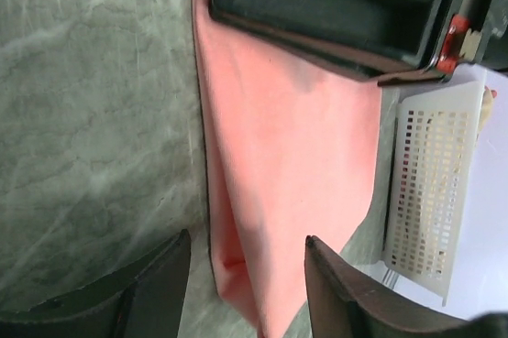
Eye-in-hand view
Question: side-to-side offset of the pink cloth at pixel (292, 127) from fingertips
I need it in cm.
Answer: 2.2 right

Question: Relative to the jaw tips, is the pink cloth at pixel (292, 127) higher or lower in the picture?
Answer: higher

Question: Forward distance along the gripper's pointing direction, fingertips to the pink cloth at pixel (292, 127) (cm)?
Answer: 8.0

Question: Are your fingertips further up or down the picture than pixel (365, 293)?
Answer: up

